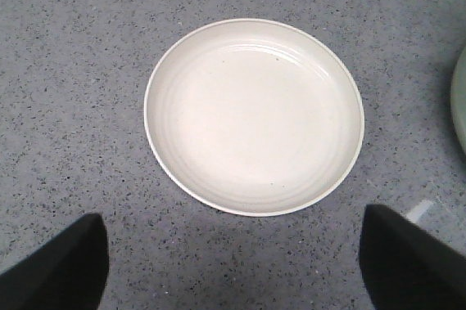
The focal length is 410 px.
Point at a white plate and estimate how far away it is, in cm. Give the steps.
Position in the image: (255, 114)
Edges: (144, 117), (364, 117)
Apparent size = 364 - 144 = 220 px
Actual size ≈ 19.4 cm
Depth = focal length · actual size / apparent size = 410 · 19.4 / 220 = 36.2 cm
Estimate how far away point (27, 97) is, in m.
0.381
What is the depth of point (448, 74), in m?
0.424
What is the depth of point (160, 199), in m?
0.348
